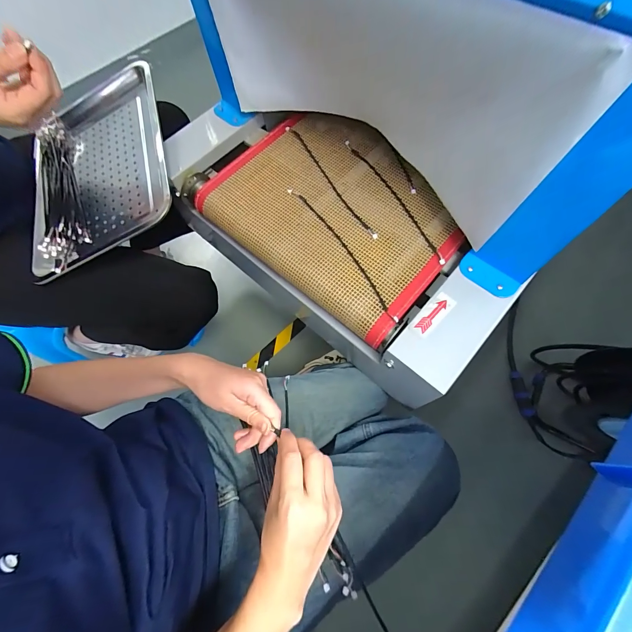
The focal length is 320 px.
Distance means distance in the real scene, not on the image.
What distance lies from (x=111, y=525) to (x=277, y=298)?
0.885m

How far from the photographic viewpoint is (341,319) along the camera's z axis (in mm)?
472

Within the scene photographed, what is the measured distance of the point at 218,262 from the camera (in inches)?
49.44

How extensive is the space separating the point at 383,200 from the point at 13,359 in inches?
20.11

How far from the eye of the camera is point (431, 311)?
0.421 meters

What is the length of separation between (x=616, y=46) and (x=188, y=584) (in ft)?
1.917

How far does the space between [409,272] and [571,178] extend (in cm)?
20.5

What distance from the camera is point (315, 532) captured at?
25.5 cm

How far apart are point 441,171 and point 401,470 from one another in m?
0.424

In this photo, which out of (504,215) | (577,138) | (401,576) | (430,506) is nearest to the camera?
(577,138)

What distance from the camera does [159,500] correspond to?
32.4cm

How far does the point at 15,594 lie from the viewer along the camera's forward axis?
0.652ft

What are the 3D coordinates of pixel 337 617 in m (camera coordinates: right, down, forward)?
(0.055, 0.760, 0.801)

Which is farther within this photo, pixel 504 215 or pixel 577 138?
pixel 504 215

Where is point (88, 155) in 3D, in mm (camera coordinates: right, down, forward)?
(-457, -323, 638)

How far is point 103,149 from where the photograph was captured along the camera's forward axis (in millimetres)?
627

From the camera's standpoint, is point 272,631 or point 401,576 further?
point 401,576

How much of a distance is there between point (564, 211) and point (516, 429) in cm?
85.1

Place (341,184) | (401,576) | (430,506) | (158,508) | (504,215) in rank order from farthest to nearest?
(401,576)
(341,184)
(430,506)
(504,215)
(158,508)

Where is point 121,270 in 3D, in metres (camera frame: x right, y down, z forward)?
(-0.372, -0.088, 0.607)

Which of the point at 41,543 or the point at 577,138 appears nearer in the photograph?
the point at 41,543

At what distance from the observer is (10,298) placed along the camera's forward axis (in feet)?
1.892

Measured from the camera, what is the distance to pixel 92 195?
23.25 inches
